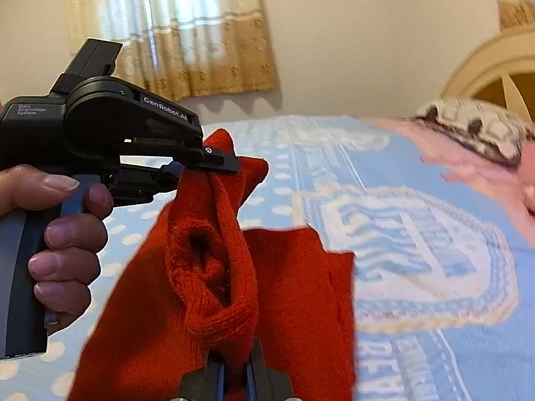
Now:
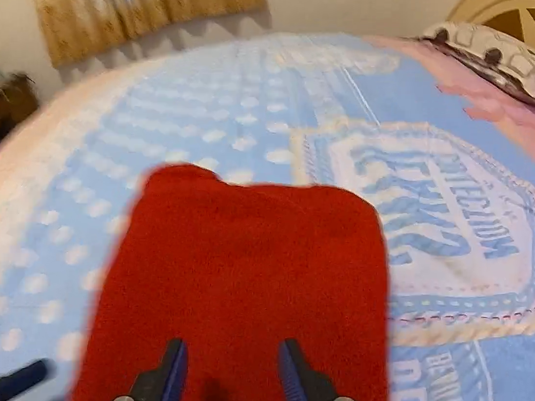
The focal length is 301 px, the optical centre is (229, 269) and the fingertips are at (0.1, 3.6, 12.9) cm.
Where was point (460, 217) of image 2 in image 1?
[426, 250]
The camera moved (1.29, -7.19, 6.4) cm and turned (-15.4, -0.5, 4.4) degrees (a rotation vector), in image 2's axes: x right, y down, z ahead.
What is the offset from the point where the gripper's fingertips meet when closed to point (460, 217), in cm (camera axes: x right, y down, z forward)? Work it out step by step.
Match in image 1: (426, 250)
Lens distortion: too large to triangulate
Depth by eye ≈ 22.5 cm
Right of the camera ≈ 22.3 cm
Down from the camera ≈ -5.1 cm
From the fingertips = (right, down, depth) − fingertips = (22.3, -5.1, 22.5) − (0.1, 3.6, 12.9) = (22.2, -8.7, 9.6) cm
Is that point where the fingertips would close? no
